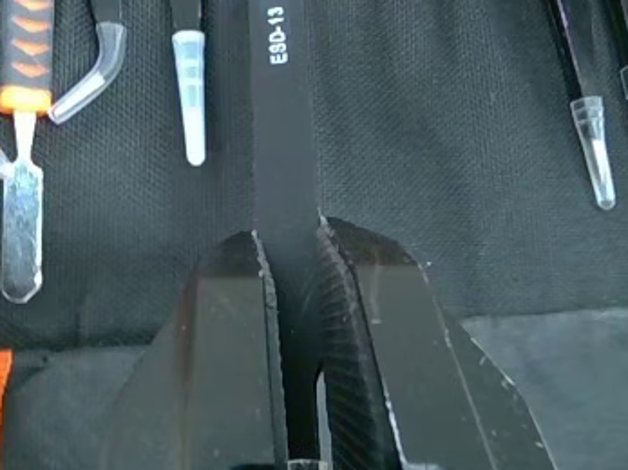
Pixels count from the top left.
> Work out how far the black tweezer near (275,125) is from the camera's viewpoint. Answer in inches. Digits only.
4.2
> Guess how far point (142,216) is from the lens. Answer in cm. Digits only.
12.8
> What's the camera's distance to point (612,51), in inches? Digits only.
7.0
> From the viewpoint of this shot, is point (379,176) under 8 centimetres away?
no
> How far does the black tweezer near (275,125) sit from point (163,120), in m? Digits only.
0.035
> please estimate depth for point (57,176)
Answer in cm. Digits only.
12.5
